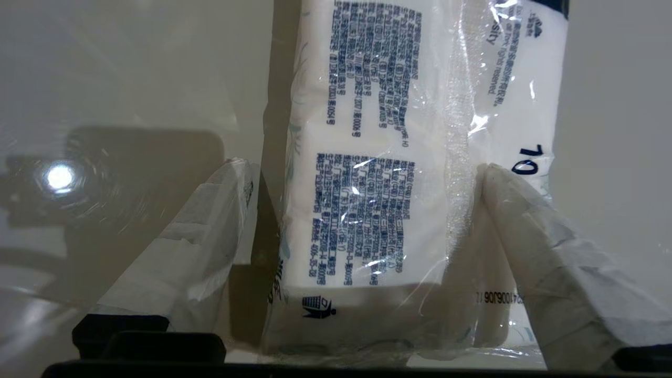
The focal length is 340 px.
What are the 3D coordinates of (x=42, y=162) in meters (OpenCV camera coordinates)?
(-0.222, -0.025, 0.255)

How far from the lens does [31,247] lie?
0.257 metres

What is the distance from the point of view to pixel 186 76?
0.878 feet

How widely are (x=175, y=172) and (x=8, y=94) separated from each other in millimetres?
128

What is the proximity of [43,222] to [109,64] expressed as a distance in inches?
5.15

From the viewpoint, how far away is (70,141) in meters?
0.257

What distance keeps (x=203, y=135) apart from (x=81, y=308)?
6.52 inches

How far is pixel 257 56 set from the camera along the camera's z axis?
27.4cm

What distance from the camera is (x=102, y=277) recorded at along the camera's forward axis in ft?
0.872

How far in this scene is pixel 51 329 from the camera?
0.860 feet

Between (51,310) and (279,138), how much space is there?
22.2cm

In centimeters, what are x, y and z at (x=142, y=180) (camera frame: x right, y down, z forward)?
(-15.2, -1.2, 26.5)

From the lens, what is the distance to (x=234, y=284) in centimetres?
27.4

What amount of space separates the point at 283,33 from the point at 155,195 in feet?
0.544

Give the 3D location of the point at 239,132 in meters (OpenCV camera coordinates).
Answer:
(-0.078, -0.052, 0.275)

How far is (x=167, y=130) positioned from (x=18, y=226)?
5.16 inches

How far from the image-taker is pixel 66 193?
258 mm

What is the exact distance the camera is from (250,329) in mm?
277
